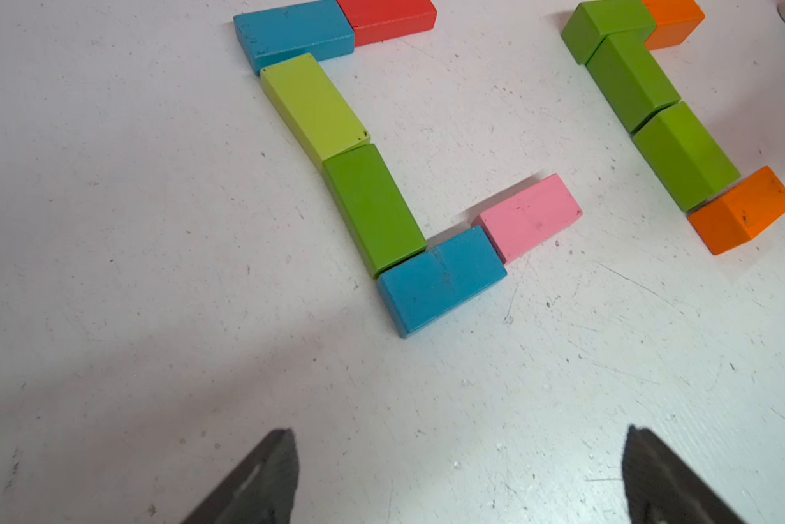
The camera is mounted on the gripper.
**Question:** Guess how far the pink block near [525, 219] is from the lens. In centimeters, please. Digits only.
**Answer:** 24

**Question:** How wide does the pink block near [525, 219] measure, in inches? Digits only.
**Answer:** 1

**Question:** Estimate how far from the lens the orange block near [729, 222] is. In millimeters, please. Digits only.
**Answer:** 270

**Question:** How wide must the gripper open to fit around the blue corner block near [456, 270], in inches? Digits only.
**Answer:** 1

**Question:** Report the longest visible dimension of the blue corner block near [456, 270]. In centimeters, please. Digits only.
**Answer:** 6

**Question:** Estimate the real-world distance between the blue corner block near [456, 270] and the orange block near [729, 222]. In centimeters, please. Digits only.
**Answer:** 18

